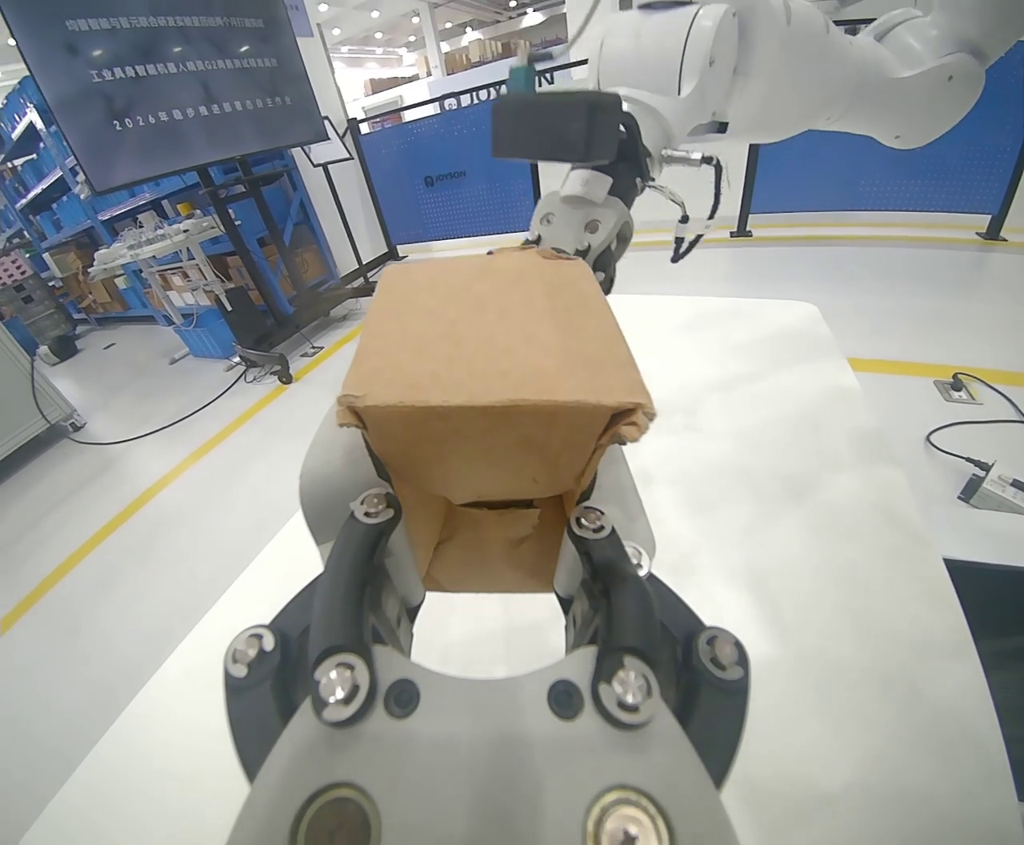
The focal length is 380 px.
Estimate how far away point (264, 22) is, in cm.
180.2
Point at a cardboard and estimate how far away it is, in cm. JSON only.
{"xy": [492, 379], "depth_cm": 8.0}
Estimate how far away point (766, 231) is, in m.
2.52
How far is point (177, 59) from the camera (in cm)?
149.7
